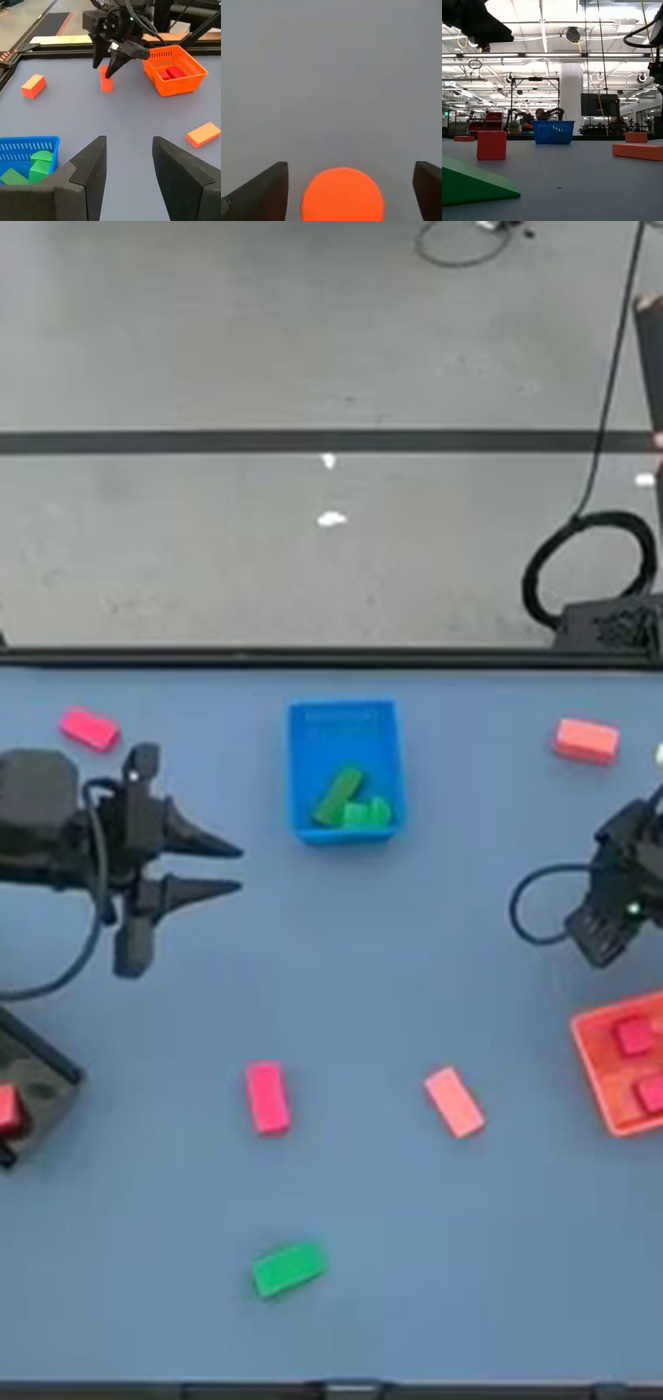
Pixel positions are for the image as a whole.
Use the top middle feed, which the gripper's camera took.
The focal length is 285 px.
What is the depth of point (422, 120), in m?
0.16
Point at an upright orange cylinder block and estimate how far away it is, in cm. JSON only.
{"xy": [342, 209], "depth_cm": 9.4}
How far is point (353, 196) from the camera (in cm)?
9.4
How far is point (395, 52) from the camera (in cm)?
17.0
